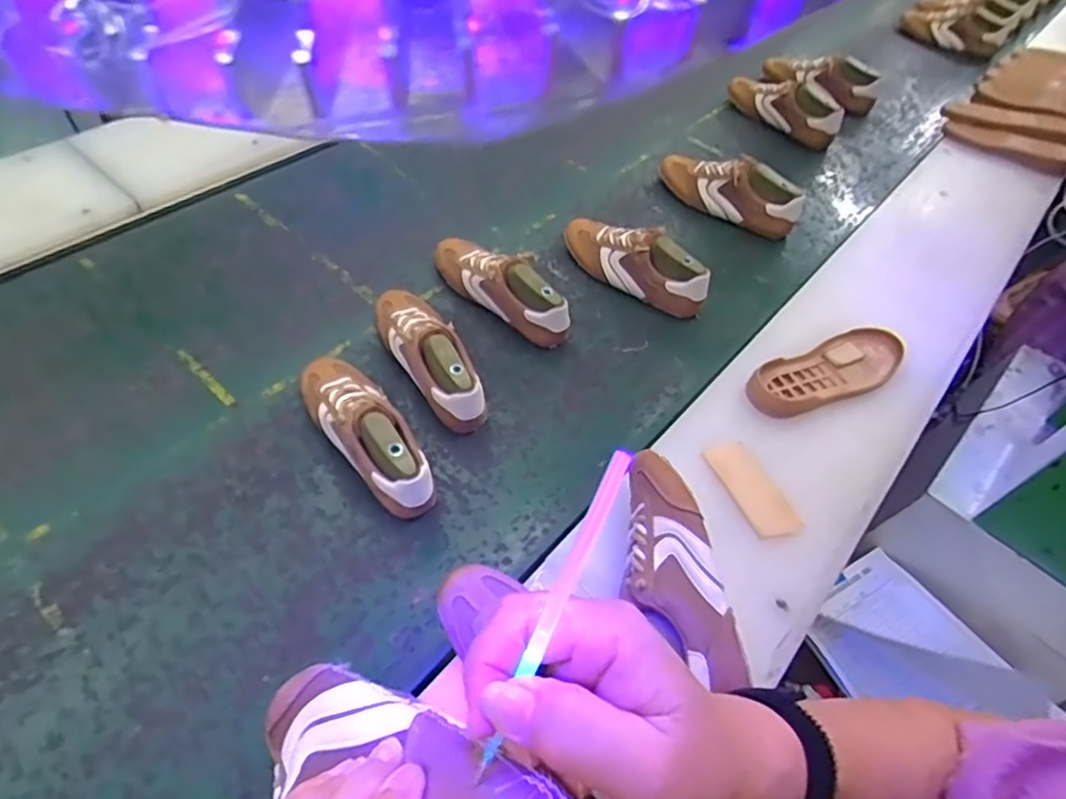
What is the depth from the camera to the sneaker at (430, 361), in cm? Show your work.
Edge pixels: (386, 291), (482, 424)
Physical span parallel to the image plane ~ 22.6 cm
Apparent span = sqrt((482 - 386)**2 + (424 - 291)**2) = 164 px
Focal length ~ 610 px
Depth = focal length * physical span / apparent span = 610 * 22.6 / 164 = 84.1 cm
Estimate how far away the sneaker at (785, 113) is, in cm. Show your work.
Edge pixels: (734, 77), (837, 133)
Physical span parallel to the image plane ~ 27.0 cm
Apparent span = sqrt((837 - 734)**2 + (133 - 77)**2) = 117 px
Depth = focal length * physical span / apparent span = 610 * 27.0 / 117 = 140.8 cm
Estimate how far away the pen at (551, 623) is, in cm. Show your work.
Edge pixels: (626, 450), (479, 774)
Physical span parallel to the image plane ~ 12.2 cm
Apparent span = sqrt((626 - 479)**2 + (774 - 450)**2) = 356 px
Depth = focal length * physical span / apparent span = 610 * 12.2 / 356 = 20.9 cm
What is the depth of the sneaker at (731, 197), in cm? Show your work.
Edge pixels: (663, 159), (800, 214)
Physical span parallel to the image plane ~ 28.0 cm
Apparent span = sqrt((800 - 663)**2 + (214 - 159)**2) = 148 px
Depth = focal length * physical span / apparent span = 610 * 28.0 / 148 = 115.4 cm
